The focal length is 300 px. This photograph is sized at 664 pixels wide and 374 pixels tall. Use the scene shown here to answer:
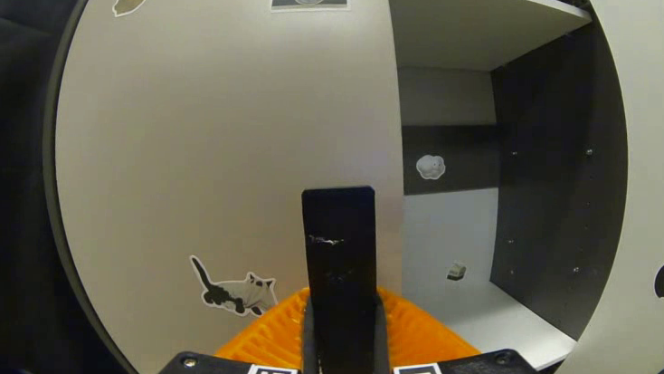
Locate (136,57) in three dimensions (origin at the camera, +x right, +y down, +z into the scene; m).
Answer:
(-0.129, -0.091, 0.138)

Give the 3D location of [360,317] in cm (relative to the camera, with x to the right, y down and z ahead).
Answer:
(1.3, 7.1, 12.5)

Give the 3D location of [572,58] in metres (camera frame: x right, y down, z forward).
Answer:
(0.272, -0.157, 0.210)

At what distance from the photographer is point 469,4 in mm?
194

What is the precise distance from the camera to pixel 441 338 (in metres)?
0.09

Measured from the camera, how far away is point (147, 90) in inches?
5.56

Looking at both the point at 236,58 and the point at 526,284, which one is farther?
the point at 526,284

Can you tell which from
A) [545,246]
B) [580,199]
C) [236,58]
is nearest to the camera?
[236,58]

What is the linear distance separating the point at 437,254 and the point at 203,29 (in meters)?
0.47

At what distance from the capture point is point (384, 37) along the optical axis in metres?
0.14

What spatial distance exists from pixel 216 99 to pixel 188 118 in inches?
0.81

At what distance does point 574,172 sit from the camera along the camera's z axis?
0.25 m

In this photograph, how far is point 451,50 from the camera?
31.6 centimetres

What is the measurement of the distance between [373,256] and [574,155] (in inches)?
11.62

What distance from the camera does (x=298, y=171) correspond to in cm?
14.7

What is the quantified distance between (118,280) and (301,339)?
0.16 m

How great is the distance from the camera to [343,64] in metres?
0.14

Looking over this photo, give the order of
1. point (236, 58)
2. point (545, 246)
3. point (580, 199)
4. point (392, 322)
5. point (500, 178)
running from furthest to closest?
point (500, 178), point (545, 246), point (580, 199), point (236, 58), point (392, 322)

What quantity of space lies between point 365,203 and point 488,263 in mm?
449

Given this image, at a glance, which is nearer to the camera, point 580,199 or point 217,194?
point 217,194

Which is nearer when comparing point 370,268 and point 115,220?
point 370,268

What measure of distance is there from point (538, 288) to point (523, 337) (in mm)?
85

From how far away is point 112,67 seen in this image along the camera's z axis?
0.14m
